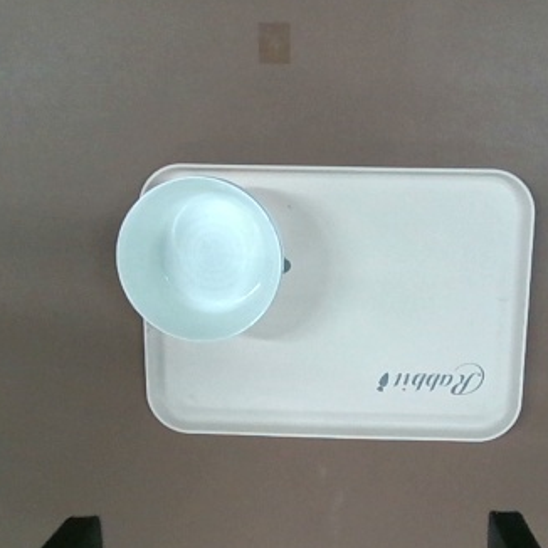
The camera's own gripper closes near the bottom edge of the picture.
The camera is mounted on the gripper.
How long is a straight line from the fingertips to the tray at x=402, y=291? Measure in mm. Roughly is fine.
366

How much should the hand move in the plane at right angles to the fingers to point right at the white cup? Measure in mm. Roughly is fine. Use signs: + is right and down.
(-100, -47)

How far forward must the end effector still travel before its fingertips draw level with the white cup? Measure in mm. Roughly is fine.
346

